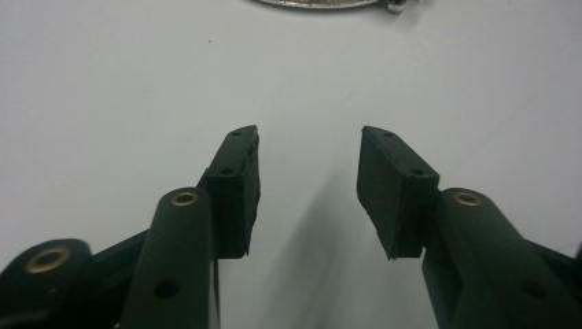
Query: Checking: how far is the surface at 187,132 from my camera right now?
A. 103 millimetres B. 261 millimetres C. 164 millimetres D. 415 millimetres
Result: C.
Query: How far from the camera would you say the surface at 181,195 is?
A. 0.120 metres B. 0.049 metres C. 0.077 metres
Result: C.
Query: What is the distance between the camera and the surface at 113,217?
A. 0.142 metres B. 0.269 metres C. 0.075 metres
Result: A.
